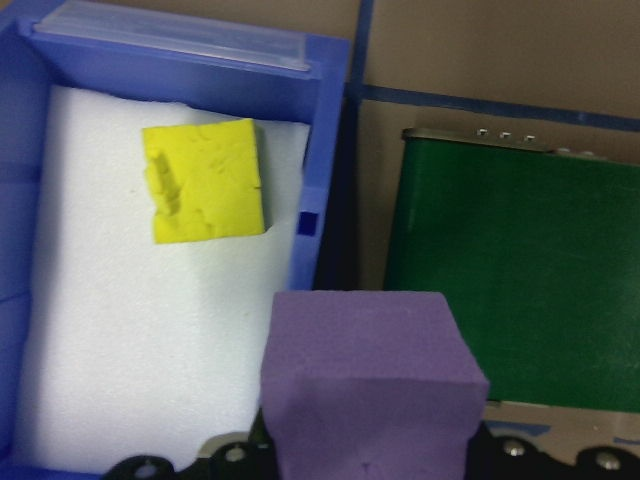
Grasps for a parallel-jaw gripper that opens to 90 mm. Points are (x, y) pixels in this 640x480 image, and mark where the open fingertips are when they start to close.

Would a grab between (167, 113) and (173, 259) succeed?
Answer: Yes

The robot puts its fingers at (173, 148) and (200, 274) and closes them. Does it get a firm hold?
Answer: No

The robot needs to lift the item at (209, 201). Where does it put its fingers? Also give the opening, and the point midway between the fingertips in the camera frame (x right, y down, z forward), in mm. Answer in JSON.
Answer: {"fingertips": [[198, 120], [224, 247]], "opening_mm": 75, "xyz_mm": [-66, -32, 269]}

